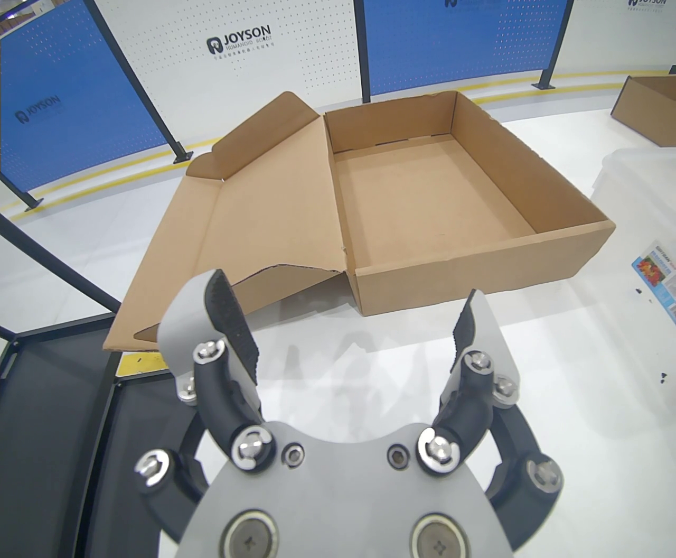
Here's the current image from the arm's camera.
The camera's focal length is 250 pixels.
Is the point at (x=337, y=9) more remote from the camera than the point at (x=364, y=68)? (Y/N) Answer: N
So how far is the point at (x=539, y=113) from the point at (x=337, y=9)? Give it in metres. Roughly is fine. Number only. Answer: 1.4
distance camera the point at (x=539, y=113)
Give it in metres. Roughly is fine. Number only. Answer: 1.5
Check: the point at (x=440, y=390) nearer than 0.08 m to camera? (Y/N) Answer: N
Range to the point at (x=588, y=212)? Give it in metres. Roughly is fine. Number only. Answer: 0.2
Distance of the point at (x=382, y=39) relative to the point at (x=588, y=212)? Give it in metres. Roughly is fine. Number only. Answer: 1.9
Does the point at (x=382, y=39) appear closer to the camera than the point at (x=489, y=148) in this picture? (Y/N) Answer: N
